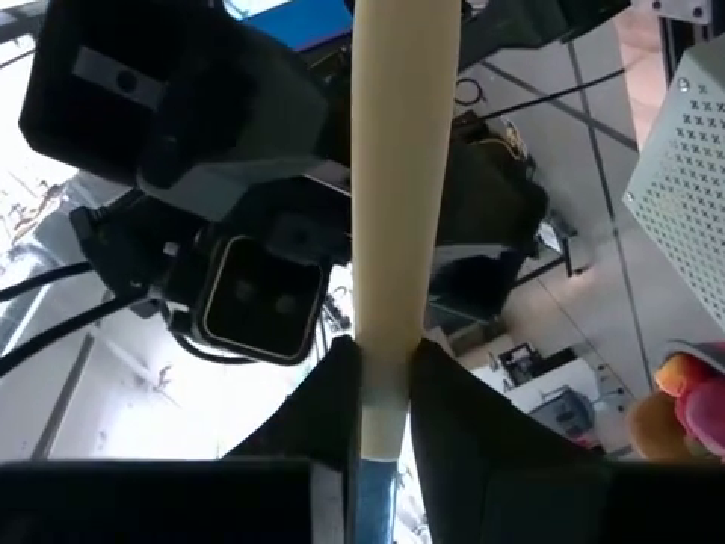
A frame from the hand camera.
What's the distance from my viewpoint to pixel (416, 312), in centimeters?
9 cm.
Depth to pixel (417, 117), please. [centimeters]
8 cm.
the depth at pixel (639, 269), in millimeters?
3302 mm.
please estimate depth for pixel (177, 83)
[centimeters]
14 cm.
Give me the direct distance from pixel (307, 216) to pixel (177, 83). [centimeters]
7 cm.
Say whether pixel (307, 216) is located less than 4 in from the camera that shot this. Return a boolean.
False
